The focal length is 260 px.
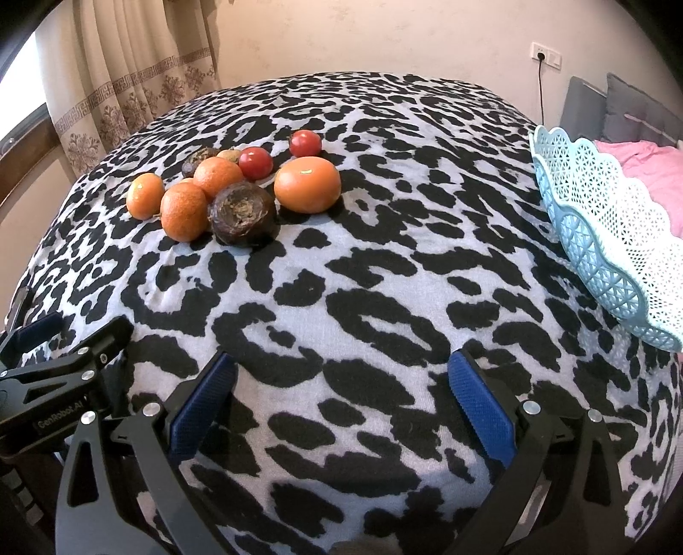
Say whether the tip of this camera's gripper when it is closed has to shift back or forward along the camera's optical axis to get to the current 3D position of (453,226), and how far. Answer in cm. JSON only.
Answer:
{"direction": "forward", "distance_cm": 2.1}

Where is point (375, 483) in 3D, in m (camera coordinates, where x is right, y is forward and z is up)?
(0.014, 0.076, -0.076)

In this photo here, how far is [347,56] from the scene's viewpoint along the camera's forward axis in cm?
81.0

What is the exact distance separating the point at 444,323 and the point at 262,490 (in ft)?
0.36

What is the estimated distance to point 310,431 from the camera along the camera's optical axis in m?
0.09

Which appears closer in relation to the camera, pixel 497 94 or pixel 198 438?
pixel 198 438

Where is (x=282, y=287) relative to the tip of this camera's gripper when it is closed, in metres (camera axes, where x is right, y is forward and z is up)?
(-0.030, 0.004, 0.032)

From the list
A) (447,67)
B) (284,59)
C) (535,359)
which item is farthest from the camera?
(284,59)

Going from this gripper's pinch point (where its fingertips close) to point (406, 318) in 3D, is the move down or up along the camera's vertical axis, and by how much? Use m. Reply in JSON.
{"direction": "up", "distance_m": 0.018}

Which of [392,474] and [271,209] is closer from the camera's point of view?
[392,474]

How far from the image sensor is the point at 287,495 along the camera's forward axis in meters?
0.07

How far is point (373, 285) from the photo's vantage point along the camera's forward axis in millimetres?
131

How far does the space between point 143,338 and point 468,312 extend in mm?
176

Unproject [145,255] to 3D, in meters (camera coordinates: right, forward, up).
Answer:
(-0.142, 0.155, 0.018)

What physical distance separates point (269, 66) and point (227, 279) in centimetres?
123.8

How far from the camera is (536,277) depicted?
0.409 ft

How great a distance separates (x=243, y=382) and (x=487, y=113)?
16.04 inches

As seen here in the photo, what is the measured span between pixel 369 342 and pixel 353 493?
6.6 centimetres

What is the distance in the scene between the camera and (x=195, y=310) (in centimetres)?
12.9

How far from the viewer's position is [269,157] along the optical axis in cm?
18.7

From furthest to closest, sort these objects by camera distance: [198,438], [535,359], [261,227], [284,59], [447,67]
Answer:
[284,59] > [447,67] > [261,227] > [535,359] > [198,438]

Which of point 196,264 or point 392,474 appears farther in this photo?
point 196,264

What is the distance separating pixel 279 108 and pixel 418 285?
0.29m

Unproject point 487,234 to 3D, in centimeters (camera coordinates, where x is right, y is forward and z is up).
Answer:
(9.4, 14.5, 2.9)

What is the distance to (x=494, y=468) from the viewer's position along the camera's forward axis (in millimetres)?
71

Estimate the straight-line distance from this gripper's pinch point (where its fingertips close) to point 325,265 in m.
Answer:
0.05

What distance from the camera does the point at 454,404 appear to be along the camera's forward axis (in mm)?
94
